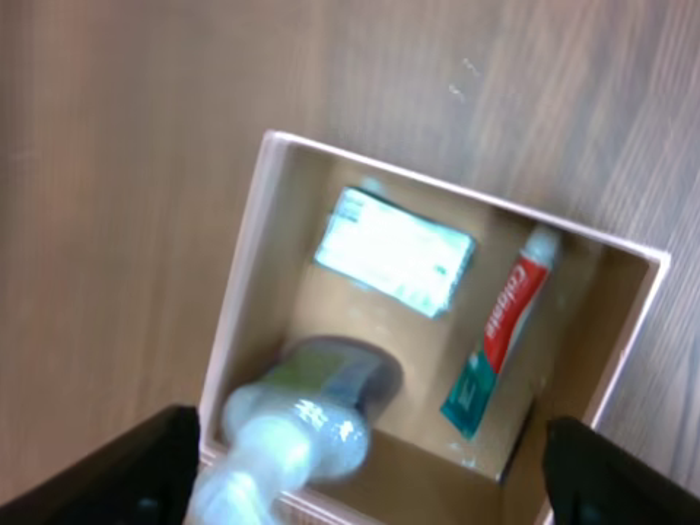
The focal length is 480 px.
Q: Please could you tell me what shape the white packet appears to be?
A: The white packet appears rectangular.
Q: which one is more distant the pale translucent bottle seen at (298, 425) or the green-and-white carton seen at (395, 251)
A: the green-and-white carton
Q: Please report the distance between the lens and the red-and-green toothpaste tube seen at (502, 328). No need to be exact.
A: 31 cm
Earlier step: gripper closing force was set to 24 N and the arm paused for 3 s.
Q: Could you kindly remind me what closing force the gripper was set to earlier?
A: 24 N
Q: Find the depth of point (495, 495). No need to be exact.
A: 32 cm
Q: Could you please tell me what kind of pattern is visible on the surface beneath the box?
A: Streaky wood grain
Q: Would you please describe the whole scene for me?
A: An open box sits on a brown surface, seen from above, with black gripper fingers at the lower edges of the view. Inside it are a Colgate toothpaste tube, a white packet with teal edges, and a pale translucent bottle leaning out over the side.
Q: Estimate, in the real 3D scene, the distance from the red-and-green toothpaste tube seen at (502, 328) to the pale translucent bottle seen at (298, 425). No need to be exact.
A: 15 cm
